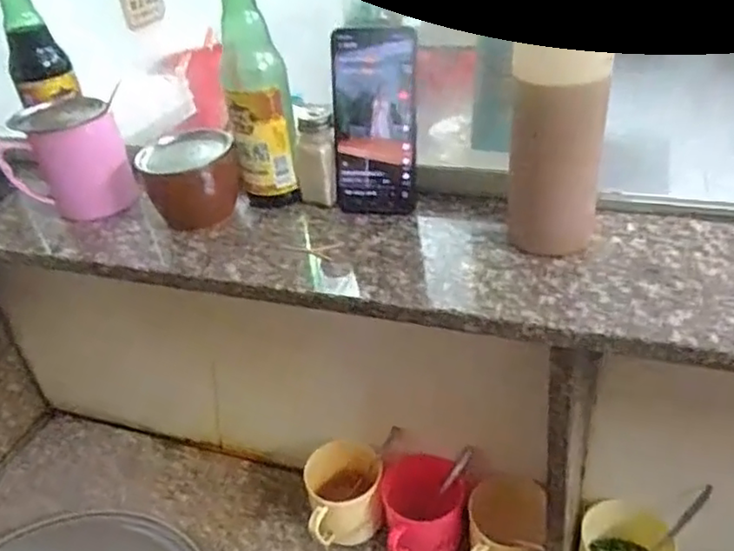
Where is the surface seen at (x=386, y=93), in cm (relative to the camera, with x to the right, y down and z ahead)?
(1.8, -16.1, 57.0)

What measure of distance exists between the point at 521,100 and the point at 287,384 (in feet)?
2.412

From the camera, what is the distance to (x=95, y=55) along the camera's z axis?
175.4 centimetres

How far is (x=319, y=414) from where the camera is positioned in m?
1.076

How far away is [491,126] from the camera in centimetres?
57.6

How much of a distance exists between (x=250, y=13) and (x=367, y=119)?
0.446 feet

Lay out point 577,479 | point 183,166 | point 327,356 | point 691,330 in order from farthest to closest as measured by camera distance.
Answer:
point 327,356
point 577,479
point 183,166
point 691,330

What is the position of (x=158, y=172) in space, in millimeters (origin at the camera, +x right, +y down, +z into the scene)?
(-194, -96, 597)

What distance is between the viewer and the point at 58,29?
163.3 cm

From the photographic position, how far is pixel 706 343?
1.417ft

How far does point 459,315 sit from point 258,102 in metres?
0.268

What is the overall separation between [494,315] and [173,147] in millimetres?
352

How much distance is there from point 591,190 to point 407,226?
0.163 m

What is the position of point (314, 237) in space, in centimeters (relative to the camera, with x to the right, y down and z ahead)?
(-4.8, -3.5, 58.9)

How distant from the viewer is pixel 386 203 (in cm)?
60.6

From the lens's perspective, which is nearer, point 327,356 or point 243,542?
point 243,542

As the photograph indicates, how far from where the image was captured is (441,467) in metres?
0.785

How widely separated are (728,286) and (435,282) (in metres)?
0.217

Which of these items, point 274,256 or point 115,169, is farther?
point 115,169

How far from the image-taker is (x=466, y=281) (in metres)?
0.513

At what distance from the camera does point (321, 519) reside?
788 mm

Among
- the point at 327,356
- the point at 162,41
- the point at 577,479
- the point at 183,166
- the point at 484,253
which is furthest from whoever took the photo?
the point at 162,41

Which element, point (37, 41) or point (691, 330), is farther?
point (37, 41)
